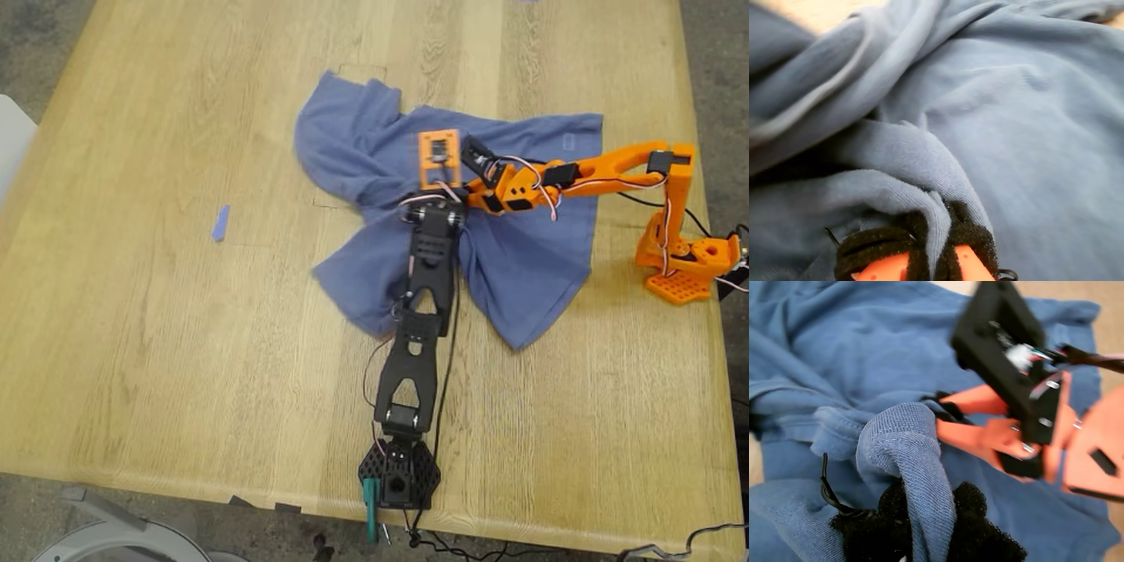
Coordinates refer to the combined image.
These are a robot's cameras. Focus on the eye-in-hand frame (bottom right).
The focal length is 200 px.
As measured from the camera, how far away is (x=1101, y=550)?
21.0 centimetres

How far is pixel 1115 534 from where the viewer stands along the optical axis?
213mm

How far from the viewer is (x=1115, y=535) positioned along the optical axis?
212mm
